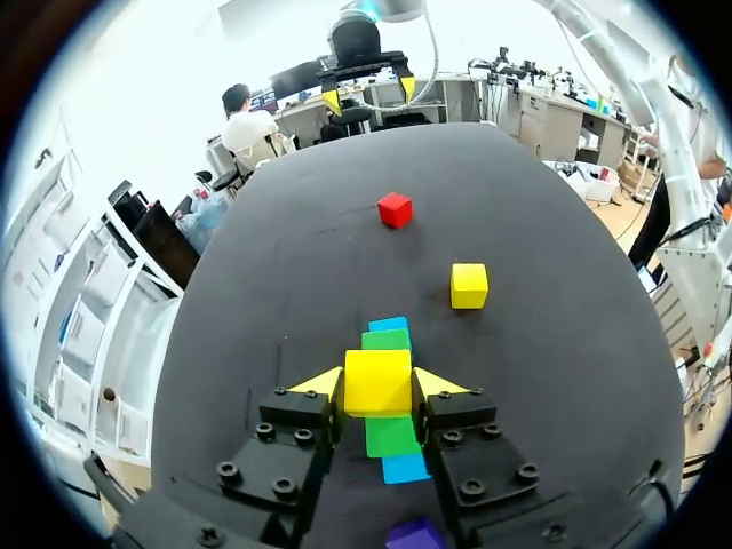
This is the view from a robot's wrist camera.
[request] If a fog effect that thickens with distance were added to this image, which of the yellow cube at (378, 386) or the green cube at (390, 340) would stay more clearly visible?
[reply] the yellow cube
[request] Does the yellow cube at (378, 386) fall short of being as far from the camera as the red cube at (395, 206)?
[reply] yes
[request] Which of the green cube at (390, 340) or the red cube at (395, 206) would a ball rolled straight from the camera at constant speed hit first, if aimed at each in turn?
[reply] the green cube
